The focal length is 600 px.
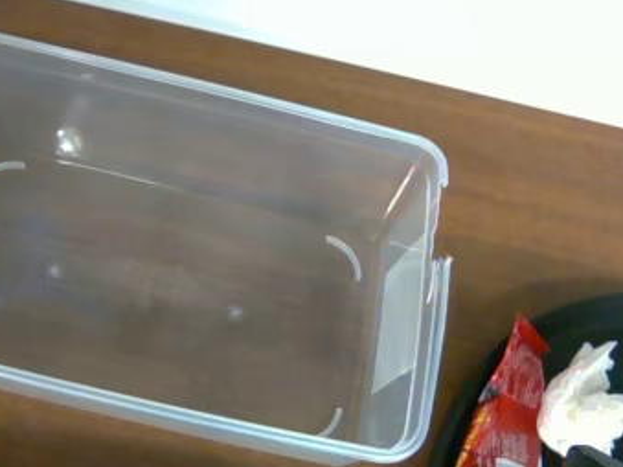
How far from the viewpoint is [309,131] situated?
360 mm

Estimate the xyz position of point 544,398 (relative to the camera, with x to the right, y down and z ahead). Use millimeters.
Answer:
(141, 100, 365)

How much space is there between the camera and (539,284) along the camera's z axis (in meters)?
0.438

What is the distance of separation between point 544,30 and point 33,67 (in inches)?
14.39

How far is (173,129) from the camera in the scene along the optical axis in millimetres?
377

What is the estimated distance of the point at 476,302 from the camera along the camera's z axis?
42.1 cm

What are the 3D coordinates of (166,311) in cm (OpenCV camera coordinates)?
(-9.3, 5.0, 37.2)

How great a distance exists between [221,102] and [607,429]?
0.298 metres

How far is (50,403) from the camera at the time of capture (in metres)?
0.331

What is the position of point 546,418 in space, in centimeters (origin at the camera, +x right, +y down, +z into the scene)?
(13.9, 11.0, 35.6)

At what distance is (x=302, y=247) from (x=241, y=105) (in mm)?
110

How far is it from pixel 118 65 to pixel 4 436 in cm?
22.0

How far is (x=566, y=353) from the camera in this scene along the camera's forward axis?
1.323 feet

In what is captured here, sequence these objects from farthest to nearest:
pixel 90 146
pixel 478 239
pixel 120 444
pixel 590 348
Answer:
pixel 478 239, pixel 90 146, pixel 590 348, pixel 120 444

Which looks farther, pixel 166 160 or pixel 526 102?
pixel 526 102

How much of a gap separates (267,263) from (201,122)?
10.3 centimetres

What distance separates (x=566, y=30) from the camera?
470 mm

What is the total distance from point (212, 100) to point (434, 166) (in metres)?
0.133

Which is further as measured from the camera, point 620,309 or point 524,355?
point 620,309

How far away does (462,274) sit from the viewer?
16.95 inches

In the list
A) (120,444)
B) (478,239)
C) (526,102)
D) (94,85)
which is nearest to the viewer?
(120,444)

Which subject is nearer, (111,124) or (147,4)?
(111,124)

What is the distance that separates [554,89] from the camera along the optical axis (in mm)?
517
